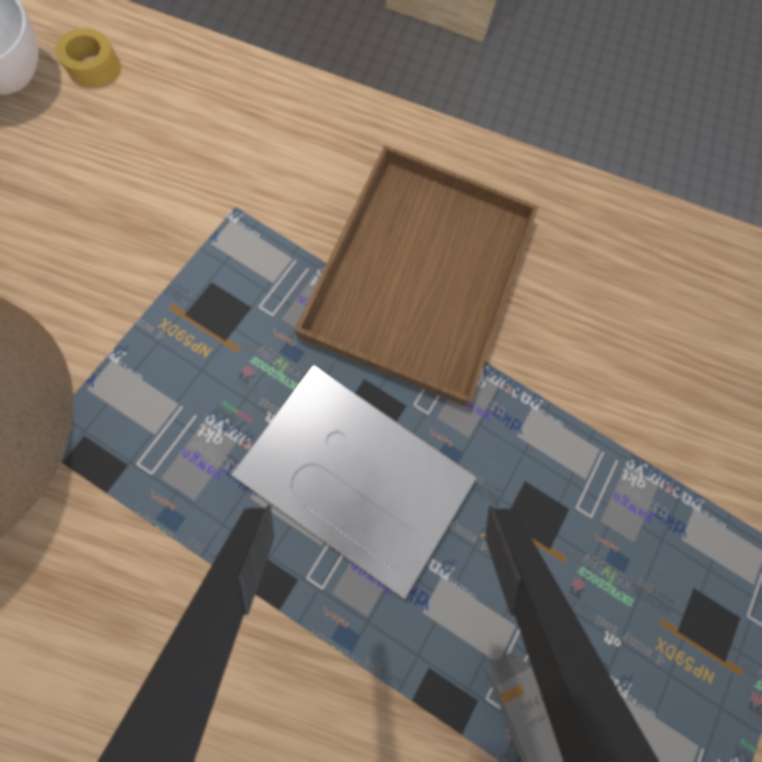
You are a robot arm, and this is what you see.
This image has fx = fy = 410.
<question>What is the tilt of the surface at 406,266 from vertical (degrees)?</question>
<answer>~90°</answer>
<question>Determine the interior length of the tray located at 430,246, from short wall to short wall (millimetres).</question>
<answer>~199 millimetres</answer>
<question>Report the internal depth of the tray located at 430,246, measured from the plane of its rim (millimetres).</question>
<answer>~16 millimetres</answer>
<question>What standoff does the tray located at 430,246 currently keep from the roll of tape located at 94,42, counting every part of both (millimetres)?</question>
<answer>~279 millimetres</answer>
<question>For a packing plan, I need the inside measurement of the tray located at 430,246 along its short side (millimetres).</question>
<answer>~153 millimetres</answer>
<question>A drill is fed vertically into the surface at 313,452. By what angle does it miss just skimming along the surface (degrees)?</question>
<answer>~90°</answer>
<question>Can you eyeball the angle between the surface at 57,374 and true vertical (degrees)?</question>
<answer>~1°</answer>
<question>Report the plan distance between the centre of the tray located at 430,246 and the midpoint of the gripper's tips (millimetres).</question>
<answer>~208 millimetres</answer>
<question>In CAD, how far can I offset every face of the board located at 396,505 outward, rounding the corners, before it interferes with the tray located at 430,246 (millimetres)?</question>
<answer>~21 millimetres</answer>
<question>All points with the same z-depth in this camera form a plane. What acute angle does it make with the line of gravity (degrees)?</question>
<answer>~76°</answer>
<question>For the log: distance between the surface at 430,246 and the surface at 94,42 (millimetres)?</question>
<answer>~390 millimetres</answer>
